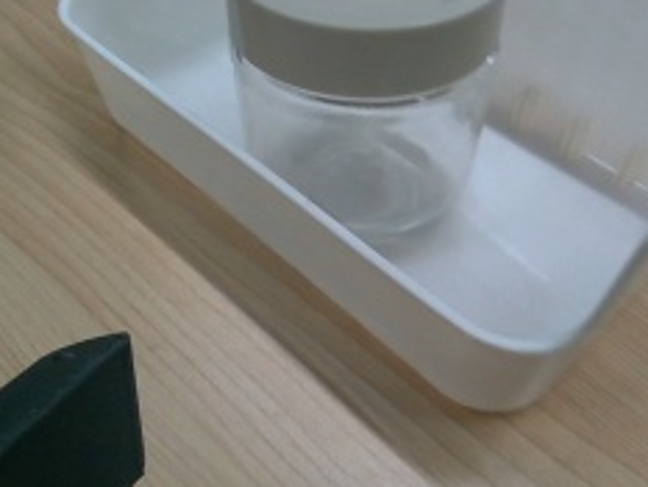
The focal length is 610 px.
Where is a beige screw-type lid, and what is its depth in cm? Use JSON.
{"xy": [354, 43], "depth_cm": 14.4}
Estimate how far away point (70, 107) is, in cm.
26.7
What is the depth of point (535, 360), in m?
0.142
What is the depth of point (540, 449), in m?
0.180
